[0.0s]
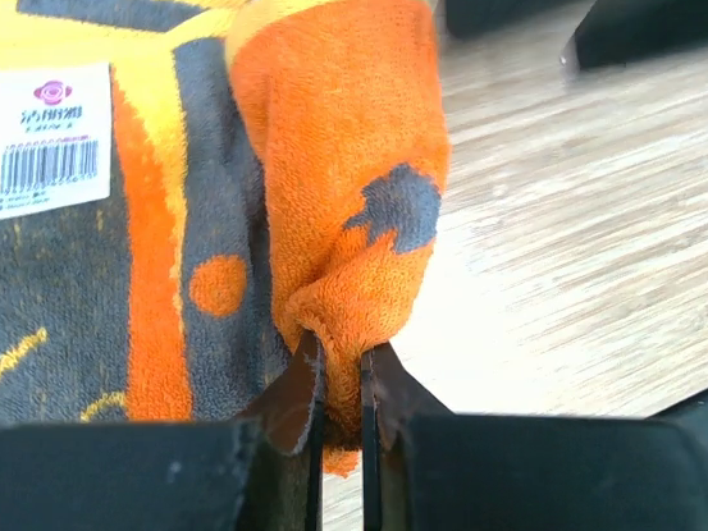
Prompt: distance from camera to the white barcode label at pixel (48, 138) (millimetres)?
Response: 143 mm.

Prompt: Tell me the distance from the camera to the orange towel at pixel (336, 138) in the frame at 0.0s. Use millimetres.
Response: 129 mm.

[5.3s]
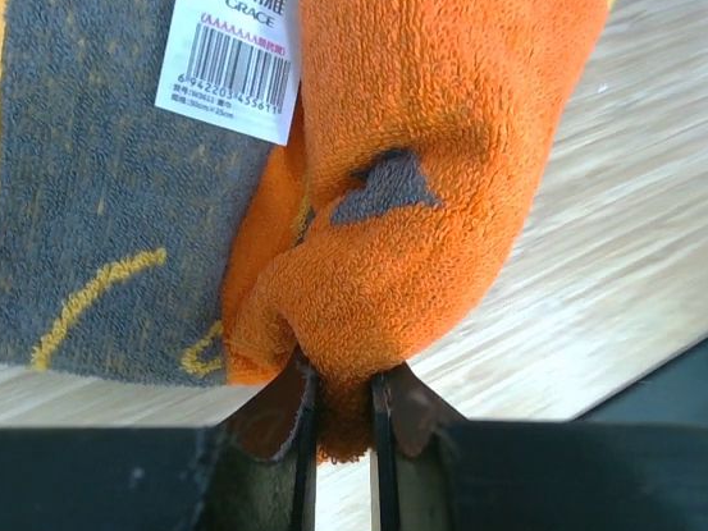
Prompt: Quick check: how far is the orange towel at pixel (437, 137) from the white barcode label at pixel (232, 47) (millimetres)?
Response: 49 mm.

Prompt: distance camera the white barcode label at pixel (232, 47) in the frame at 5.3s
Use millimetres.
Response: 110 mm.

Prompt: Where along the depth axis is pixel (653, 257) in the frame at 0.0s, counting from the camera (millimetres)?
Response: 201 mm.

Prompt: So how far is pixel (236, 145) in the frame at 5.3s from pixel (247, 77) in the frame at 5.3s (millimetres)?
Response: 15 mm.

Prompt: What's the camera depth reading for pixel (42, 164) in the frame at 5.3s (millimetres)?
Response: 105 mm.

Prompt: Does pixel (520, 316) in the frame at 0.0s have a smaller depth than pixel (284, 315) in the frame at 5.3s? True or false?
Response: False.

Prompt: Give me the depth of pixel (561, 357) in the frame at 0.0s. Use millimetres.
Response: 192 mm.

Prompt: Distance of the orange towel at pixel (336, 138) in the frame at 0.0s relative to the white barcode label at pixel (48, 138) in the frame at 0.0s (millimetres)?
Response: 83 mm.

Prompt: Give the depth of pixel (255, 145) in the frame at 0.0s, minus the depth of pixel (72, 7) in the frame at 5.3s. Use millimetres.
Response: 47 mm.

